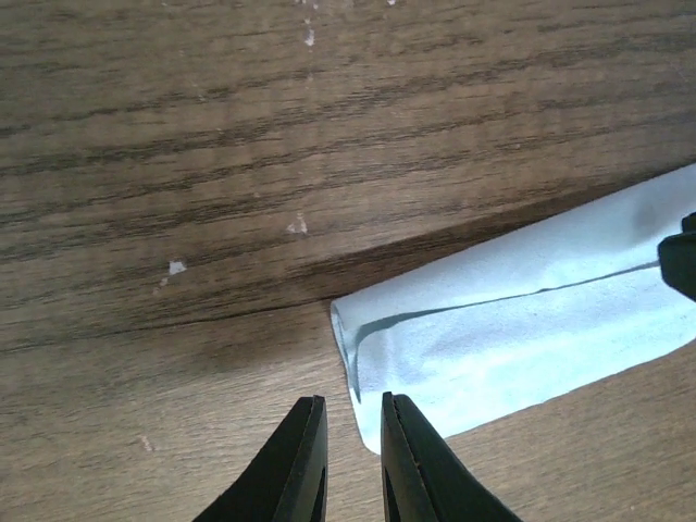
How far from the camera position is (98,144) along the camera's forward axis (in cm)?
10.1

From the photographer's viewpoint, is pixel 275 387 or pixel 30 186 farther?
pixel 275 387

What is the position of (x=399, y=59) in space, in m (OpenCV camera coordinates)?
(0.013, -0.054, 0.112)

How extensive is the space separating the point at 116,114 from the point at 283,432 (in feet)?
0.273

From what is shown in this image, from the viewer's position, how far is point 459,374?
0.133 metres

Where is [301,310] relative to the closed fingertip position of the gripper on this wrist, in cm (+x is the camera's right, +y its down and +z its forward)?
(-1.5, -2.2, 2.7)

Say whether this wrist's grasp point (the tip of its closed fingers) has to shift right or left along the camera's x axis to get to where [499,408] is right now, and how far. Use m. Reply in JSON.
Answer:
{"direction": "right", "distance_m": 0.049}

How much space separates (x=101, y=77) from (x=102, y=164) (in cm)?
2.0

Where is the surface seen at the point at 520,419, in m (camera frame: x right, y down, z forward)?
(0.059, 0.054, 0.149)

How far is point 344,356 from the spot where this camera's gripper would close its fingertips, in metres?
0.032

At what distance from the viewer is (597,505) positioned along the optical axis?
0.167 m

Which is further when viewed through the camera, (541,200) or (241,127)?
(541,200)

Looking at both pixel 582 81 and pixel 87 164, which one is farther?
pixel 582 81

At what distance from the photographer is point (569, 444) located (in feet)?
0.513

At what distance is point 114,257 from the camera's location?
10.8 cm

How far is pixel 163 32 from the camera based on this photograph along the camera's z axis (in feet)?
0.326

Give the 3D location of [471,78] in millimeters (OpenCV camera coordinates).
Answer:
(33, -52, 118)

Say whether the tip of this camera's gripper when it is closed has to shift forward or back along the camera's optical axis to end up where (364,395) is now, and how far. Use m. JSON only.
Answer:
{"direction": "forward", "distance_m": 0.033}

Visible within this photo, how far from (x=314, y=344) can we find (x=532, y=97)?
96 millimetres

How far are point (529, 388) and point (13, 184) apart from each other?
0.160 m

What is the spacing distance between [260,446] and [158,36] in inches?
4.49

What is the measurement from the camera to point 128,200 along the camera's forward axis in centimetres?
10.6

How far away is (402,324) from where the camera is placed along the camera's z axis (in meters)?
0.124

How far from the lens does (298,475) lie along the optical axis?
0.197ft

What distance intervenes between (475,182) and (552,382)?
0.250 feet
